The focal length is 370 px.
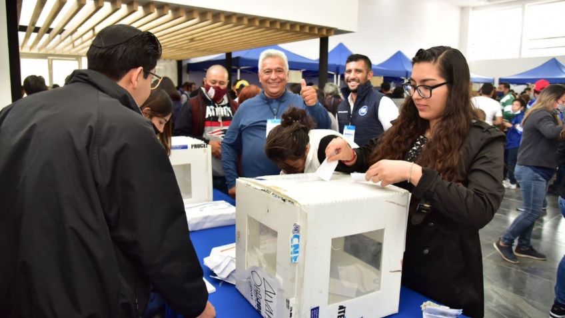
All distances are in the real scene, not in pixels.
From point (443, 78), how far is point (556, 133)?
254cm

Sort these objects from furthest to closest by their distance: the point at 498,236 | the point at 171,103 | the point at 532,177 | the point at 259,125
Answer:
the point at 498,236
the point at 532,177
the point at 259,125
the point at 171,103

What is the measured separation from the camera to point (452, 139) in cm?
104

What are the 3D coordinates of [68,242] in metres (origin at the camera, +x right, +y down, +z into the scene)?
(-0.42, 0.16, 0.74)

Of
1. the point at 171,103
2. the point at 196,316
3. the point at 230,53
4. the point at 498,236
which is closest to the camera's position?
the point at 196,316

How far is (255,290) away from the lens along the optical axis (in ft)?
3.35

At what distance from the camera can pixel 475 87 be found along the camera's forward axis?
41.2ft

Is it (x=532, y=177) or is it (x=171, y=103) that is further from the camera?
(x=532, y=177)

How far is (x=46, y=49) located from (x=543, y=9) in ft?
52.8

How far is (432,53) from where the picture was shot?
1084mm

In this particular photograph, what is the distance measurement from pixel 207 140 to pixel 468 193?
2.23 meters

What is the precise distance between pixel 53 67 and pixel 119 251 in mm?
13009

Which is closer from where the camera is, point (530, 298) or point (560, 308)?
point (560, 308)

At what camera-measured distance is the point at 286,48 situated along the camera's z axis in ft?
33.9

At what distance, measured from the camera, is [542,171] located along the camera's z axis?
3057 millimetres

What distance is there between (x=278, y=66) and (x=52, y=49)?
363 inches

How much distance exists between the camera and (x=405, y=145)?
4.03ft

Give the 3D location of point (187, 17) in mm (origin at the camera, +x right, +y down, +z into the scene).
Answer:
(-923, -1373, 3625)

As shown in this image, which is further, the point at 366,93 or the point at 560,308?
the point at 366,93

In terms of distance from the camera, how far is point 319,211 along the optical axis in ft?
2.61

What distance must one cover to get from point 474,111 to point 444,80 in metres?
0.13

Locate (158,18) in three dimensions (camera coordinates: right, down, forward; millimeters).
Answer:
(-1358, -1545, 4098)

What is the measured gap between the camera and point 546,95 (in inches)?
125
